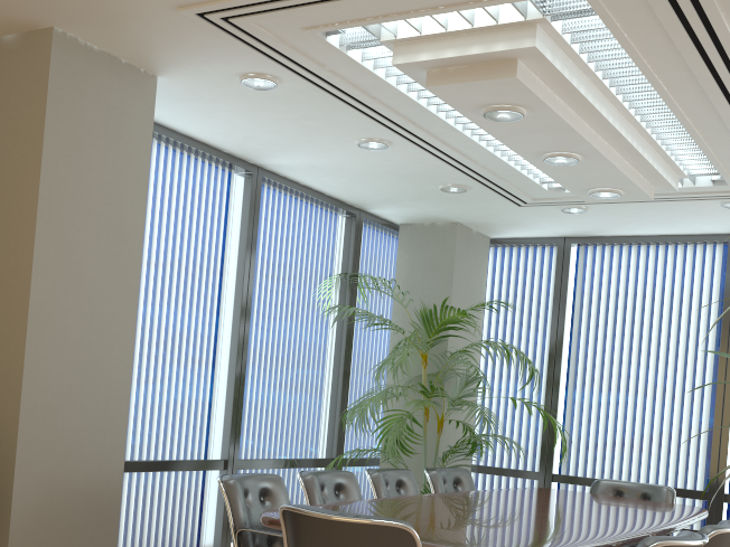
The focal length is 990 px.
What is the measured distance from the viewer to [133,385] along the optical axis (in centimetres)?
657

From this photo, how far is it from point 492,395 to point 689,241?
7.67 feet

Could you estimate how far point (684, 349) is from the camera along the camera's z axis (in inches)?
358

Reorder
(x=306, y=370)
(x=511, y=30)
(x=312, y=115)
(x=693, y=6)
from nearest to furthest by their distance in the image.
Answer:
(x=693, y=6) < (x=511, y=30) < (x=312, y=115) < (x=306, y=370)

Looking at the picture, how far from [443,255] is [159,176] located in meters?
3.35

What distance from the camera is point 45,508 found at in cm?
487

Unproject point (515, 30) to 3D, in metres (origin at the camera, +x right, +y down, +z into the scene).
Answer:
(0.67, -1.08, 4.66)

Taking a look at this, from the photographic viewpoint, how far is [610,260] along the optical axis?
379 inches

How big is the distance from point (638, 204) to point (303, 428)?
330 cm

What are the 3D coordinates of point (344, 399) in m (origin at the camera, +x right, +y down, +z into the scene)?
(-0.18, 1.14, 8.83)

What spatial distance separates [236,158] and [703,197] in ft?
11.4

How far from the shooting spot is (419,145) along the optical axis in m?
6.76

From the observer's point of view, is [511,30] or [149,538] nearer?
[511,30]

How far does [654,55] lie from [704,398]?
16.0ft

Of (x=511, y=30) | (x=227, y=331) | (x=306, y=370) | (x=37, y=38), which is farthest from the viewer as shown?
(x=306, y=370)

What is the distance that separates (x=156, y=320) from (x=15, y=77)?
218 cm

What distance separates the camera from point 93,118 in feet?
17.2

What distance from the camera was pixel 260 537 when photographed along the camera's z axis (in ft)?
16.9

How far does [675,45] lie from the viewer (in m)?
4.73

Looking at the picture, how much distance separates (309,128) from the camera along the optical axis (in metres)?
6.53

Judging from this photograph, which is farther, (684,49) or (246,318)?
(246,318)

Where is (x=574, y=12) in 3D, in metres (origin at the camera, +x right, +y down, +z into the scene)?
(0.91, -1.12, 4.55)

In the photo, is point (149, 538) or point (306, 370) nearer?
point (149, 538)
